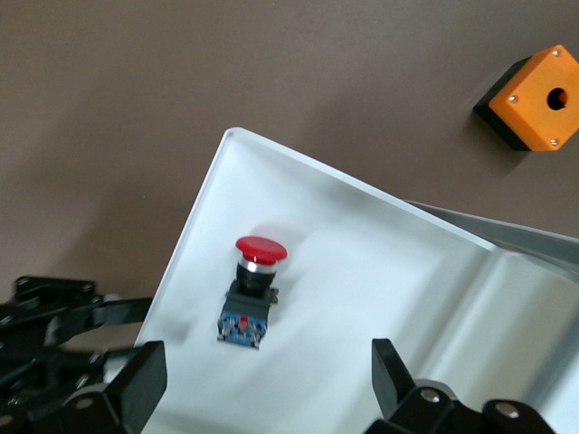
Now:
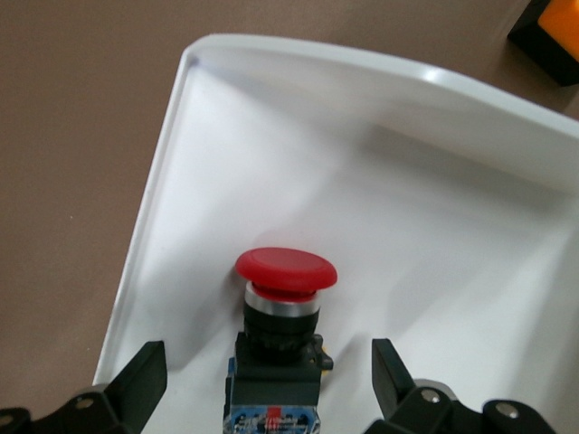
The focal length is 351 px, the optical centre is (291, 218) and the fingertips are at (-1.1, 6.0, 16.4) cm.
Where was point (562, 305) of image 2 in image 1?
[431, 299]
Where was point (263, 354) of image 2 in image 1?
[243, 289]
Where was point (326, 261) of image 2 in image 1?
[283, 247]
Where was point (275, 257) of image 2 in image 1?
[257, 242]
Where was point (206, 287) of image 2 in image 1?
[224, 251]
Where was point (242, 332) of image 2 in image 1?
[235, 277]
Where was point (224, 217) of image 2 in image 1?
[238, 216]
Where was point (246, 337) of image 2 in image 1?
[235, 280]
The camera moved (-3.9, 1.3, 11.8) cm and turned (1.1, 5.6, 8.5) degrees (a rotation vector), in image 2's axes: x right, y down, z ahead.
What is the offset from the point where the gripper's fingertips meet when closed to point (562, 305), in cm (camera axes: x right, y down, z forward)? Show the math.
Match in image 1: (431, 299)
Lens distortion: small
Without the rotation = (431, 299) rotated by (-1.1, -5.6, -8.5) degrees = (404, 285)
Shift in x = 404 - 562 = -158 px
Pixels from centre = 404 - 291 = 113 px
Depth = (focal length * move right - pixels from centre * move ahead) / shift = (351 * (-3.9) - 113 * 11.8) / (-158) = (-1368.9 - 1333.4) / (-158) = -2702.3 / (-158) = 17.1 cm
Right of the camera = (x - centre x) * depth / focal length = (562 - 291) * 17.1 / 351 = 13.2 cm
Down from the camera = (y - centre y) * depth / focal length = (305 - 218) * 17.1 / 351 = 4.2 cm
Offset = (right, down, depth) - fingertips = (13.2, 4.2, 17.1) - (-1.1, 6.0, 16.4) = (14.3, -1.8, 0.7) cm
Between the fingers? no
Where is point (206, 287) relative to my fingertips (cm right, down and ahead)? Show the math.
Match in image 1: (224, 251)
Lens distortion: small, but the parallax is too slight for a reliable depth
Estimated depth: about 15.5 cm
Right of the camera = (x - centre x) * depth / focal length = (206 - 291) * 15.5 / 351 = -3.8 cm
Down from the camera = (y - centre y) * depth / focal length = (287 - 218) * 15.5 / 351 = 3.0 cm
Offset = (right, down, depth) - fingertips = (-3.8, 3.0, 15.5) - (-1.1, 6.0, 16.4) = (-2.7, -3.0, -0.9) cm
Between the fingers? no
